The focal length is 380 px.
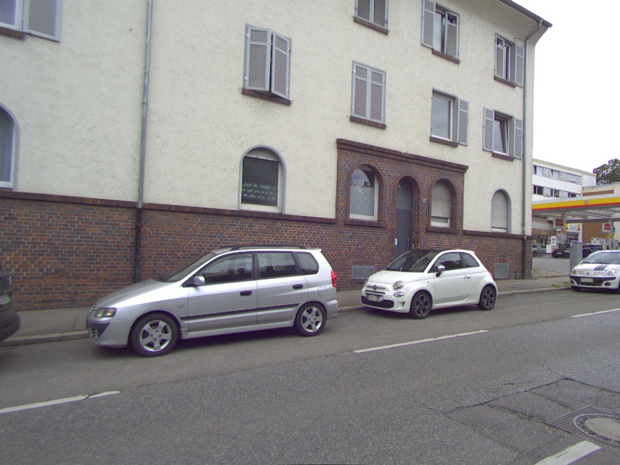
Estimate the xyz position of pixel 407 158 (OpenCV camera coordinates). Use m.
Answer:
(3.40, -2.48, 13.12)

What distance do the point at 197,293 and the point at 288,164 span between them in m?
6.13

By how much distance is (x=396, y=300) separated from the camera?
26.4ft

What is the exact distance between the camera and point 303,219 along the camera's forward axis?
36.7ft

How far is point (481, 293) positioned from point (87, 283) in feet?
30.0

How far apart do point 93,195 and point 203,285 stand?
4.58m

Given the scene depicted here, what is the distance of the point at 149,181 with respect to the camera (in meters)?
9.31

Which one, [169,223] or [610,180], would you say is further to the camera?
[610,180]

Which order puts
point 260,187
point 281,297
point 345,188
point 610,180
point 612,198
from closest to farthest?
point 281,297
point 260,187
point 345,188
point 612,198
point 610,180

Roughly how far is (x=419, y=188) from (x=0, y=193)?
37.7 feet

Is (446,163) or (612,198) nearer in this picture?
(446,163)

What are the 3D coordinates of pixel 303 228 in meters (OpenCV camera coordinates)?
(-0.19, -0.11, 11.14)

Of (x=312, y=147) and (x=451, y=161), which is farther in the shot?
(x=451, y=161)

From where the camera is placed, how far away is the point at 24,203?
8.10 m

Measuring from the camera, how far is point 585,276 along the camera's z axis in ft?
42.1

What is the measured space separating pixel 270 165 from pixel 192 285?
7.05m

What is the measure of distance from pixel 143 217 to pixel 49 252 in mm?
1958

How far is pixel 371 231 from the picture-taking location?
1241 centimetres

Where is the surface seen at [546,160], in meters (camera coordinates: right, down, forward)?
(33.79, -9.85, 53.14)

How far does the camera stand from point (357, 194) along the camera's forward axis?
41.5 ft

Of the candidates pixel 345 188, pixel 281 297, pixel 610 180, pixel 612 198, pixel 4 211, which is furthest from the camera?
pixel 610 180

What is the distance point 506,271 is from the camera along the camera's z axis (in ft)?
51.6

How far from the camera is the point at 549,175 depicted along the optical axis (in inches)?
2109
